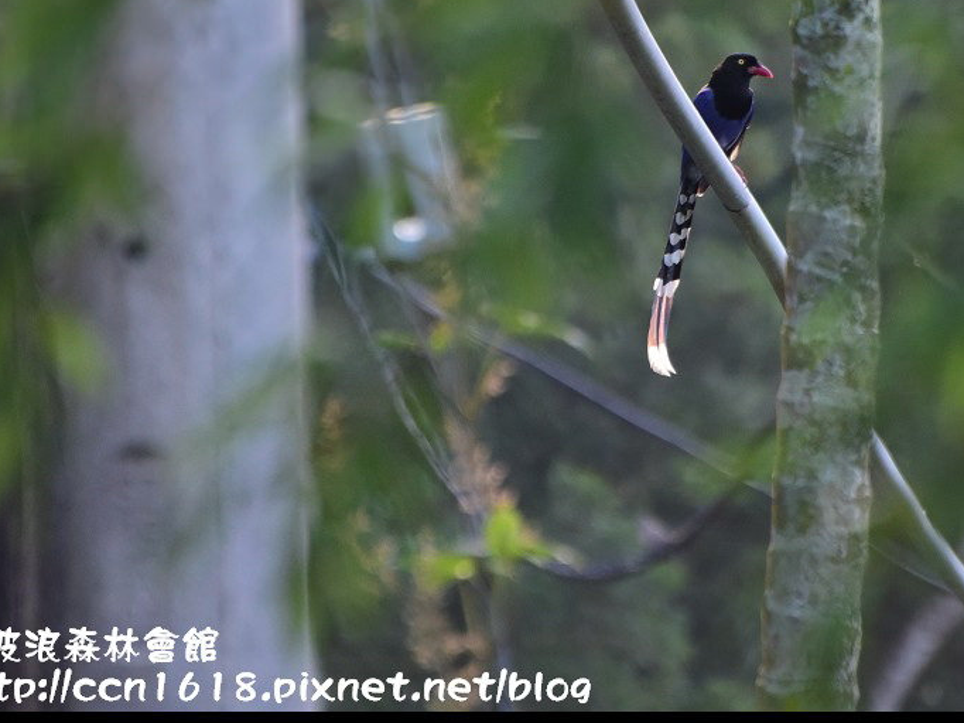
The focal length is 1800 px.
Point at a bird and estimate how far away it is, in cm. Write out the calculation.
Pixel: (730, 133)
Edges: (652, 368), (742, 55)
Apparent span = sqrt((742 - 652)**2 + (368 - 55)**2) = 326 px
True span ~ 61.1 cm
Depth = focal length * true span / apparent span = 1800 * 61.1 / 326 = 337.4 cm
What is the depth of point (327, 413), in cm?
179.6
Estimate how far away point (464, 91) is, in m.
1.526
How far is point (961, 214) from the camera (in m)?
1.485
